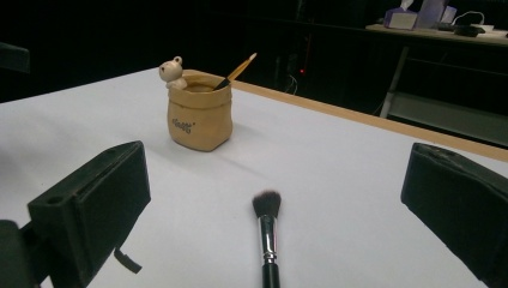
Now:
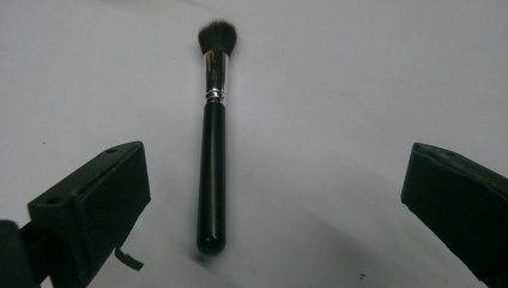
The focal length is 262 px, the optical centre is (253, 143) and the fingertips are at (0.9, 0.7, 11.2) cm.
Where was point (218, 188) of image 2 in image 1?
out of view
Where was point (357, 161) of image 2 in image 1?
out of view
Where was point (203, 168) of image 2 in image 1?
out of view
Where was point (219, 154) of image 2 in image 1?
out of view
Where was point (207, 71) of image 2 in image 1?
[263, 234]
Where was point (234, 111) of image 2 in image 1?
[284, 268]
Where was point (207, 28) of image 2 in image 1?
[260, 196]
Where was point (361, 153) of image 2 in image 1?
out of view
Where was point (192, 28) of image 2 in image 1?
[246, 190]
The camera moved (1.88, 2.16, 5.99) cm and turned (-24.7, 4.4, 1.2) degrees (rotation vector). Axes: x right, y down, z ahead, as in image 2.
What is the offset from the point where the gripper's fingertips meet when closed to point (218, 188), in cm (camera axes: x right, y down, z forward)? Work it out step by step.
Same point in image 1: out of view, so can't triangulate
Depth: about 11.1 cm
Right of the camera = (x - centre x) * depth / focal length = (218 - 253) * 11.1 / 262 = -1.5 cm
Down from the camera = (y - centre y) * depth / focal length = (188 - 143) * 11.1 / 262 = 1.9 cm
Offset = (right, down, depth) - fingertips = (-1.5, 1.9, 11.1) - (0.9, 0.7, 11.2) = (-2.4, 1.2, -0.1) cm
Between the fingers? maybe
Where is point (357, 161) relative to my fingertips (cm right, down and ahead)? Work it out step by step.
Same point in image 1: out of view, so can't triangulate
Depth: about 13.6 cm
Right of the camera = (x - centre x) * depth / focal length = (357 - 253) * 13.6 / 262 = 5.4 cm
Down from the camera = (y - centre y) * depth / focal length = (161 - 143) * 13.6 / 262 = 0.9 cm
Offset = (right, down, depth) - fingertips = (5.4, 0.9, 13.6) - (0.9, 0.7, 11.2) = (4.5, 0.2, 2.4) cm
Between the fingers? no
